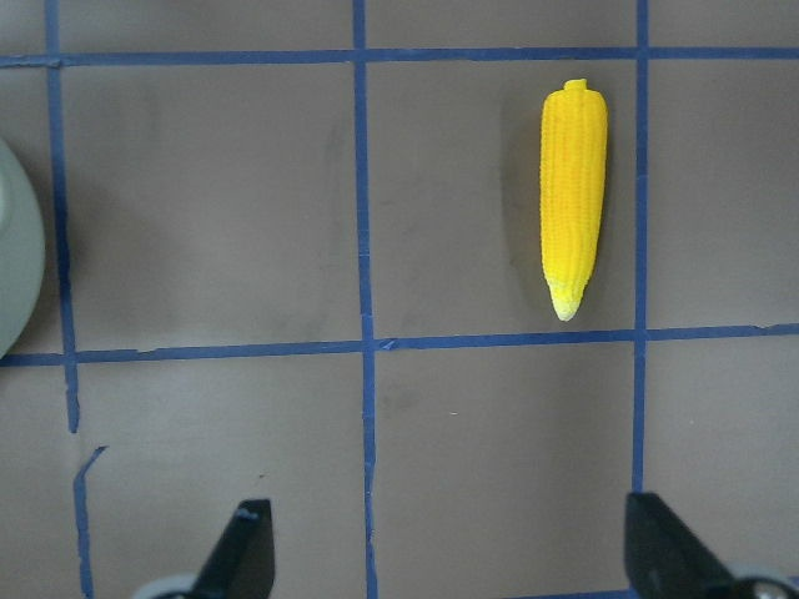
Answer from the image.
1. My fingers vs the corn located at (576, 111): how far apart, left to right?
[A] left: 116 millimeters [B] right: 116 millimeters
[B]
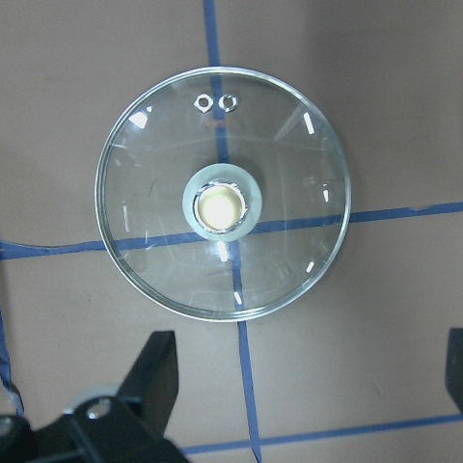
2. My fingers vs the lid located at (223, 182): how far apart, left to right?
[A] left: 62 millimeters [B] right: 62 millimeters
[A]
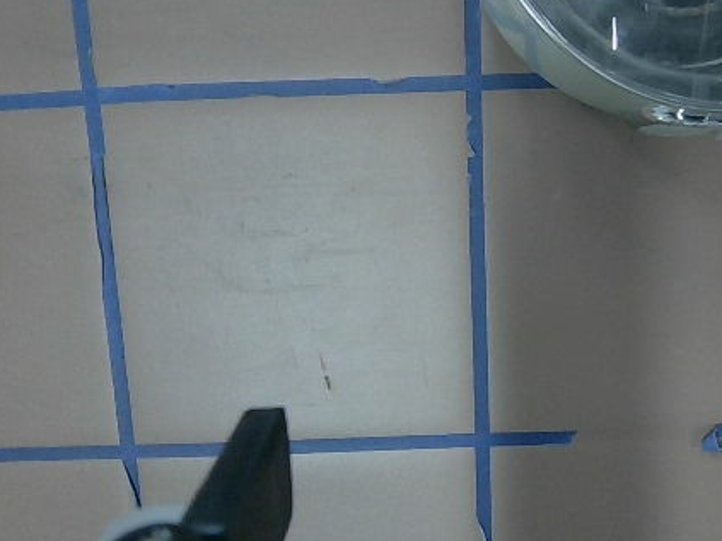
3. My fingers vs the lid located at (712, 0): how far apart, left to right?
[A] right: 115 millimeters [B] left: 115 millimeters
[A]
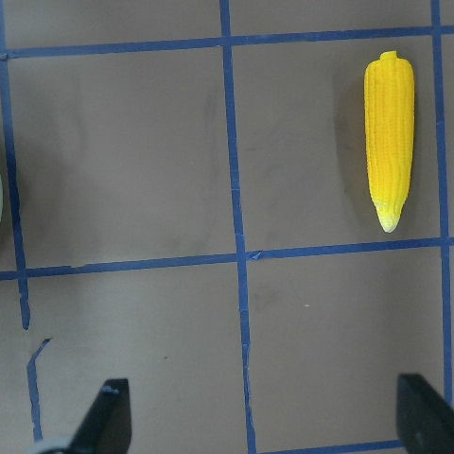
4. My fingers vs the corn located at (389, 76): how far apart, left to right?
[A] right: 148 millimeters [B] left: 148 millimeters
[A]
